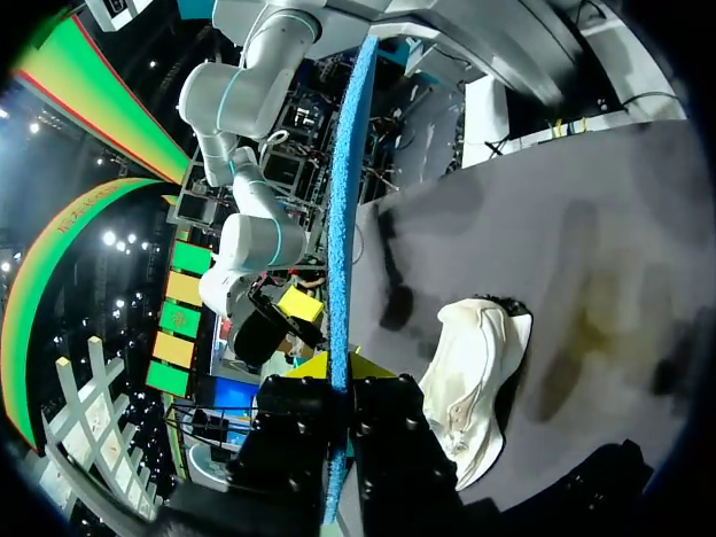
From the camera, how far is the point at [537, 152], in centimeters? Maybe 26.3 centimeters.
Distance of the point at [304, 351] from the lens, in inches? It's roughly 110.6 inches from the lens.
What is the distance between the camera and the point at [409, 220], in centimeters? Roughly 59.7 centimeters.
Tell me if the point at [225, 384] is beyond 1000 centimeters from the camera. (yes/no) no
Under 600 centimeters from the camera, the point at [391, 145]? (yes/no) yes
